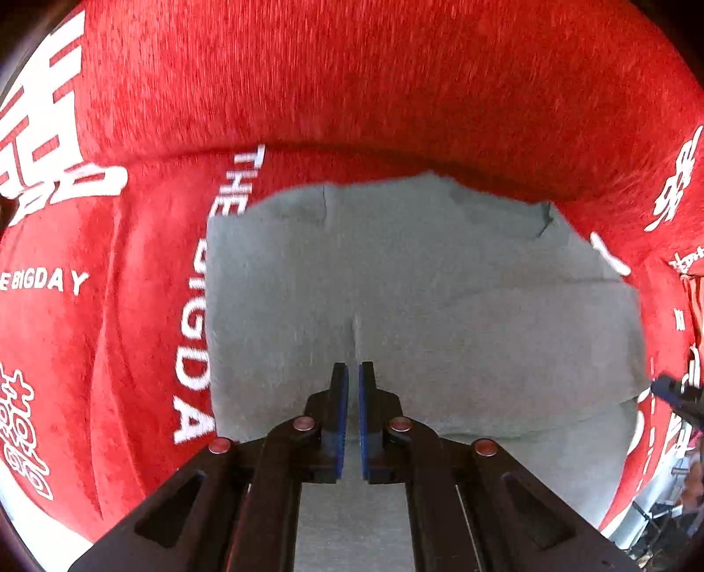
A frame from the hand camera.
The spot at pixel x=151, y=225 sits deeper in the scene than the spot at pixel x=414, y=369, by 4.0 cm.
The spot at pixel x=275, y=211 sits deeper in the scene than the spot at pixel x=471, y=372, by 2.8 cm.
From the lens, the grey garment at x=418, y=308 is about 18.4 cm away.
